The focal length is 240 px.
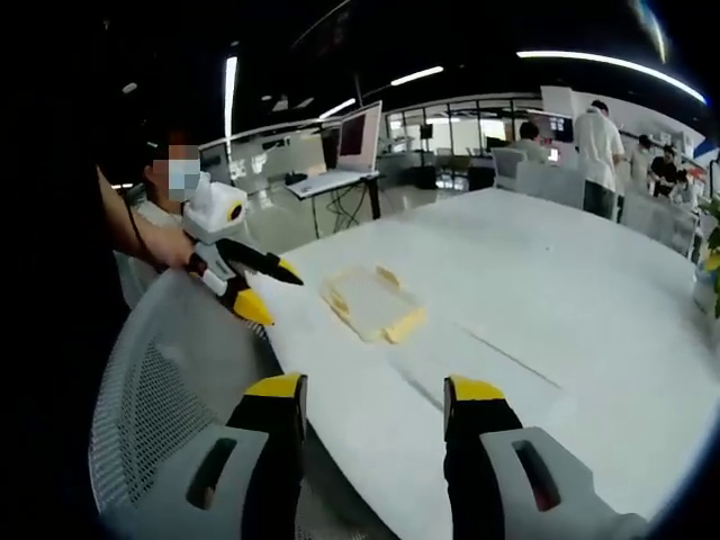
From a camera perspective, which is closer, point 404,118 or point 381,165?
point 381,165

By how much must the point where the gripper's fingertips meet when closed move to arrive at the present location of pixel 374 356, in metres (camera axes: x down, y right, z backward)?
(0.049, -0.005, -0.161)

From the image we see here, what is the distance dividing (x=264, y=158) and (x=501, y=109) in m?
5.134

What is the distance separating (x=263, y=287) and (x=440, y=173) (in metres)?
4.701

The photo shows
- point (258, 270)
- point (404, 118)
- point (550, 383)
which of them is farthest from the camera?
point (404, 118)

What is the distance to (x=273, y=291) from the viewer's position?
455 mm

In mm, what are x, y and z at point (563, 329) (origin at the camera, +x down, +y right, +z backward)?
(81, 284, -256)

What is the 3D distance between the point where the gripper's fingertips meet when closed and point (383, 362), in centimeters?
15.8

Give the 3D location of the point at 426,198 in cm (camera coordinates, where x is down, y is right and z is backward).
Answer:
(-129.2, 100.1, -388.3)

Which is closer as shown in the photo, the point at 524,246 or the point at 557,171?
the point at 524,246

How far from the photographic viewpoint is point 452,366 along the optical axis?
255 mm

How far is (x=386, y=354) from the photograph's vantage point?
287mm

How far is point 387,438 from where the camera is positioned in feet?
0.624

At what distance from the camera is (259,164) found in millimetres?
4229

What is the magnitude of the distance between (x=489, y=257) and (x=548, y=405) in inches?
13.63

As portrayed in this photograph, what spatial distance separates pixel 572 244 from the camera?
46.5cm

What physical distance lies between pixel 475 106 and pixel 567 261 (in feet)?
17.551

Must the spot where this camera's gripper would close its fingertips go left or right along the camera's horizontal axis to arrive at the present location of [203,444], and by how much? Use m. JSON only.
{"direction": "left", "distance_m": 0.063}

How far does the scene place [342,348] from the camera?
30.6cm

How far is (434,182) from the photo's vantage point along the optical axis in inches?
166.76

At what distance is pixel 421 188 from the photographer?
4384 millimetres

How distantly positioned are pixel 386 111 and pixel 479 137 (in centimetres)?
236.1

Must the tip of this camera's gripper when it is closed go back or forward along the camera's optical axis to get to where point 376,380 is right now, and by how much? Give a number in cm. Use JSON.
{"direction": "forward", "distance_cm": 12.7}

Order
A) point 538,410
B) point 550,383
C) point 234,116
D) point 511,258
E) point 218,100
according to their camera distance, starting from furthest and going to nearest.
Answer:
point 234,116 > point 218,100 > point 511,258 > point 550,383 > point 538,410

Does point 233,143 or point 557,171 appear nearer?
point 557,171

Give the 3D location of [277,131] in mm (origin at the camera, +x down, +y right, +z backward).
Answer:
(-3075, -1969, -4205)

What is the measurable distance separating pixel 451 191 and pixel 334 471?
14.820 ft
